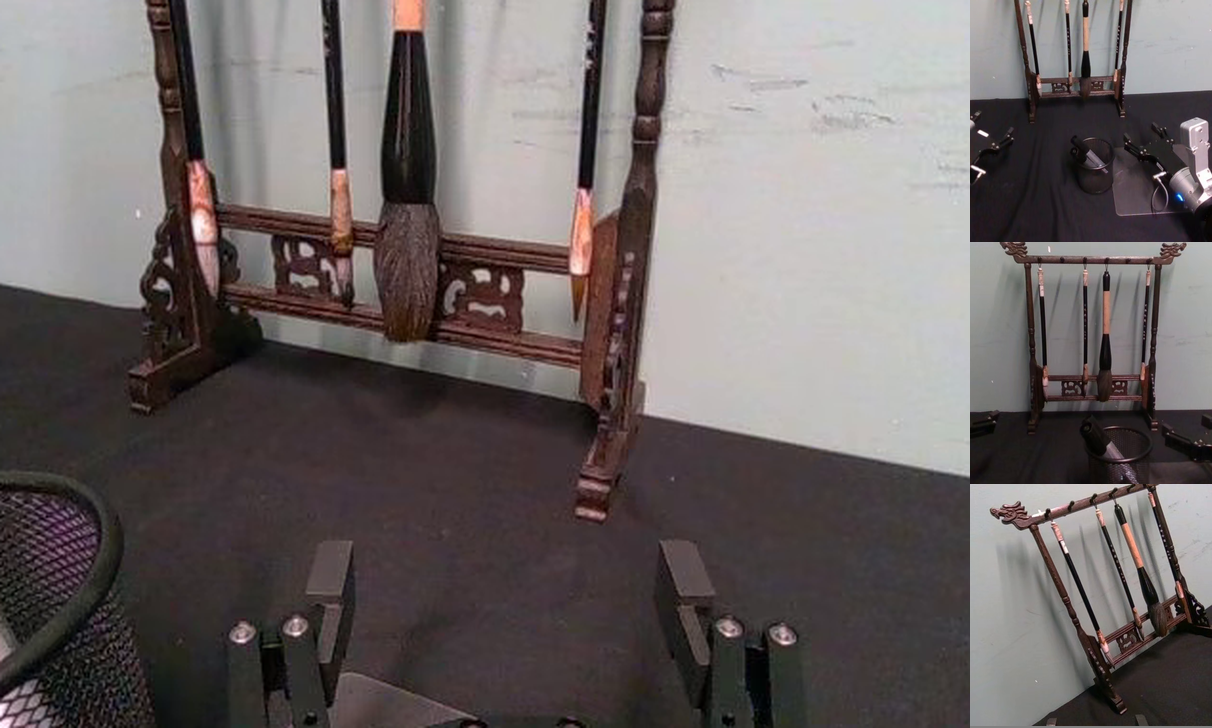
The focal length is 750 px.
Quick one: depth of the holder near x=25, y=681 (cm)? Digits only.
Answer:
13.6
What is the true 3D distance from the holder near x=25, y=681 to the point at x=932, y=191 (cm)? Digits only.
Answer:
35.8
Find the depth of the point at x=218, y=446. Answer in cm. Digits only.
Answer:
38.4
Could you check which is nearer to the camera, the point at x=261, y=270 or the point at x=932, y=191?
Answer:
point at x=932, y=191
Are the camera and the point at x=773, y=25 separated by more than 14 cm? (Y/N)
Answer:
Y.
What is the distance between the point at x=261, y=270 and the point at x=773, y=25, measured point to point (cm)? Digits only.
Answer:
32.3
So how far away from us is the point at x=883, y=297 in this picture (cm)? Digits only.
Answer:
34.7
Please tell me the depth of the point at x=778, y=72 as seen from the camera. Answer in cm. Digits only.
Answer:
32.6
